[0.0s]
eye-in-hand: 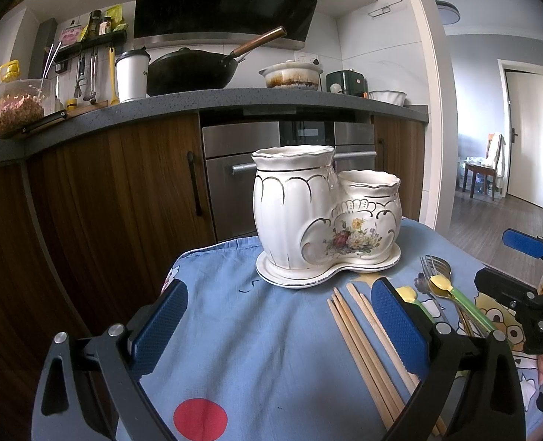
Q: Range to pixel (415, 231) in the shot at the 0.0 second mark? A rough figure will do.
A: Approximately 0.34m.
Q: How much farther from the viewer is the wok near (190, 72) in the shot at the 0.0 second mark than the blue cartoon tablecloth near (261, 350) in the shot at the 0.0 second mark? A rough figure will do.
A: My estimate is 0.38m.
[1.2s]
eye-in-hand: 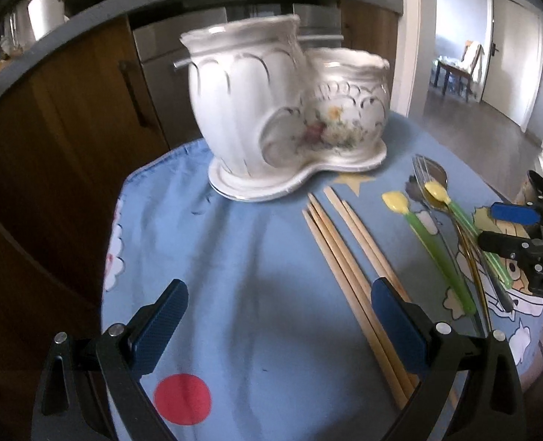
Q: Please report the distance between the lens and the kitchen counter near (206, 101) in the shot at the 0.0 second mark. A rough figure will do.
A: Around 0.44m.
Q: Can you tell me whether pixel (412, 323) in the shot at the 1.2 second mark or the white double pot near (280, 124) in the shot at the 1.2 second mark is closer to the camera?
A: Pixel (412, 323) in the shot at the 1.2 second mark is closest.
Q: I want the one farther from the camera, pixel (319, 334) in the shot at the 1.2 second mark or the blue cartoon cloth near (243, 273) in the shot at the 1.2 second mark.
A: The blue cartoon cloth near (243, 273) in the shot at the 1.2 second mark is farther.
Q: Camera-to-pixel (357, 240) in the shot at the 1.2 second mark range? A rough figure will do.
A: 0.17m.
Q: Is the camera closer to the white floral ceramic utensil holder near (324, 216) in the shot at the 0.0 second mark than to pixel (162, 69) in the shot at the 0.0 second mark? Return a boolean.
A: True
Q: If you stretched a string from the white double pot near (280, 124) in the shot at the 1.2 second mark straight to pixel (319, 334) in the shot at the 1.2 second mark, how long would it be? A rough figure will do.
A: Approximately 0.14m.
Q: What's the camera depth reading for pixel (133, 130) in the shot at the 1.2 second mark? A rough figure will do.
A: Looks like 0.38m.
